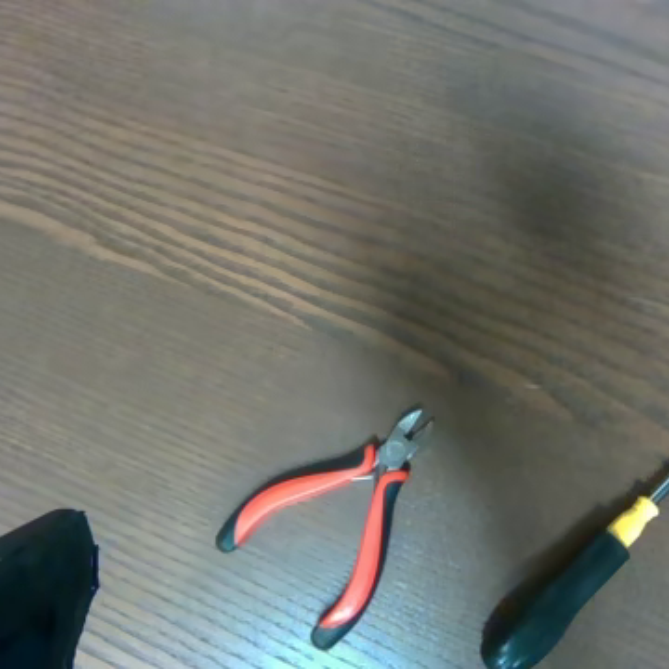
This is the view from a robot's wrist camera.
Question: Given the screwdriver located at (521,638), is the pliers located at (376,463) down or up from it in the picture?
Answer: Up.

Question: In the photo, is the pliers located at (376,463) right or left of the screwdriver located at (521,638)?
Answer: Left.

